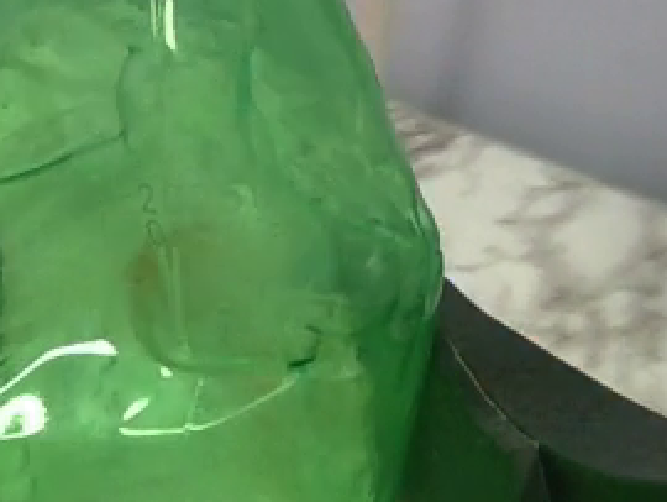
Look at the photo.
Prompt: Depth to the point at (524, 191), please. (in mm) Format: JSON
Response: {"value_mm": 853}

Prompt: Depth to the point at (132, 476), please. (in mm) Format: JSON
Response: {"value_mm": 86}

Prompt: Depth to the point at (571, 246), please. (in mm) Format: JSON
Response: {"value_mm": 815}

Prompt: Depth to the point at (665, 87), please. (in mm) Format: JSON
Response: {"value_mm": 841}

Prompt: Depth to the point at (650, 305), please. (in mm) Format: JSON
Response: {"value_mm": 783}

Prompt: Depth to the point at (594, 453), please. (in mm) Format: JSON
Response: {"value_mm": 72}

